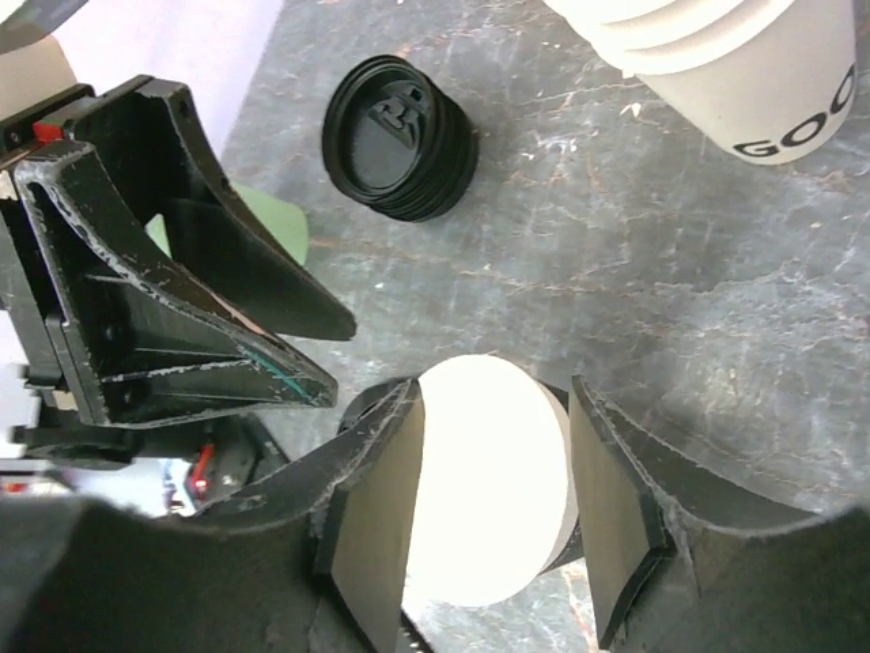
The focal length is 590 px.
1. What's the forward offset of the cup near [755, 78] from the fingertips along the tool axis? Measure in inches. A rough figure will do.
Approximately 4 in.
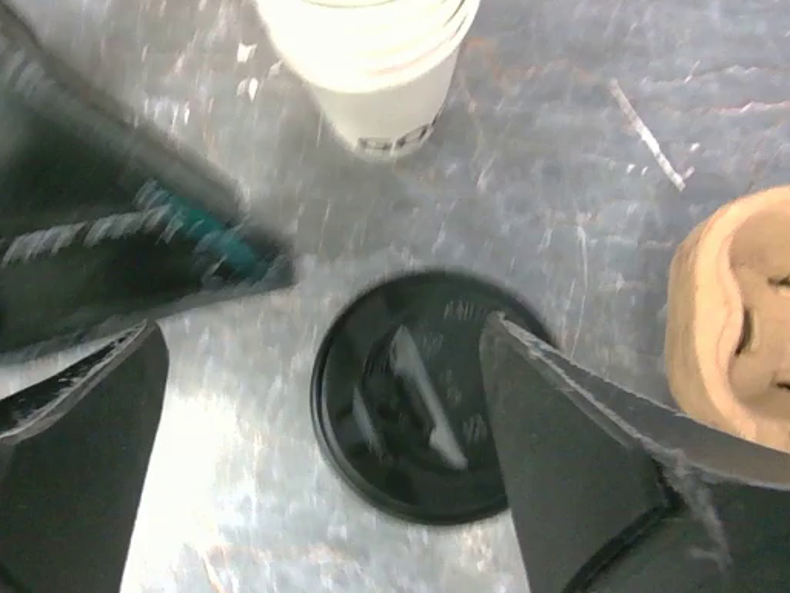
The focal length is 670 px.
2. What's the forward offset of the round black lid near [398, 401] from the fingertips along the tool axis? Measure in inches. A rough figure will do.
Approximately 1 in.
